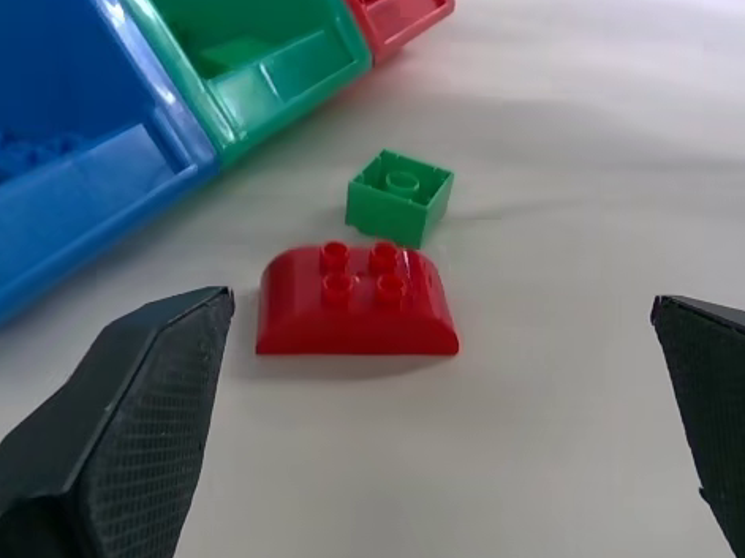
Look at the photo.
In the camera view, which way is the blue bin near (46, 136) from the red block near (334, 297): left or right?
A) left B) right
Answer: A)
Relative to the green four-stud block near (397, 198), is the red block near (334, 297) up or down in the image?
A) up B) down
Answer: B)
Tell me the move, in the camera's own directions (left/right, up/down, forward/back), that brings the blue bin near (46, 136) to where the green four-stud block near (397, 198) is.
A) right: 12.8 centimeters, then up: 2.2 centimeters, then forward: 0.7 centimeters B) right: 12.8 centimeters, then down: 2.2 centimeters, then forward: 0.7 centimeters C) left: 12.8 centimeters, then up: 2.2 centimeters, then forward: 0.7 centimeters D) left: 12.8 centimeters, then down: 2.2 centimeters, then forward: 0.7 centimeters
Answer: B)
